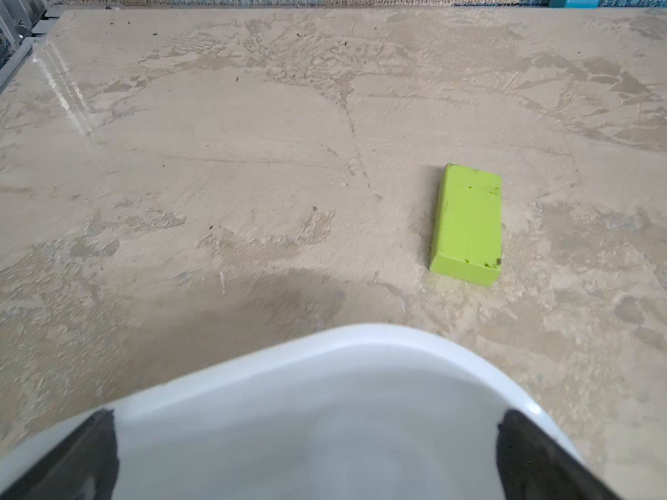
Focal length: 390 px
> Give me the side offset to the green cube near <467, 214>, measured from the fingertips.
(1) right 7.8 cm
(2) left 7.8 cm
1
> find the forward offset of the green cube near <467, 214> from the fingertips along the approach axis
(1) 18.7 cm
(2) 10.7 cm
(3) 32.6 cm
2
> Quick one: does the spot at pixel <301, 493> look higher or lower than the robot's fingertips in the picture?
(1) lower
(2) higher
1
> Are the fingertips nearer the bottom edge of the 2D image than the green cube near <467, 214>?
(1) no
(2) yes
2
